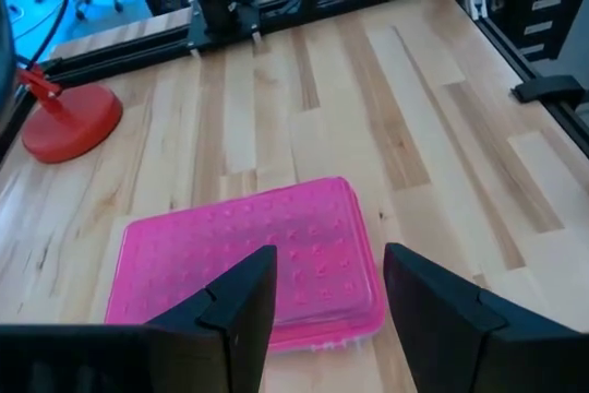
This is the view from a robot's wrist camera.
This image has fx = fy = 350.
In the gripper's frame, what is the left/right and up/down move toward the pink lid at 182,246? left: 10.7 centimetres and down: 7.8 centimetres
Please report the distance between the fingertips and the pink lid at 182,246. 20.9 centimetres
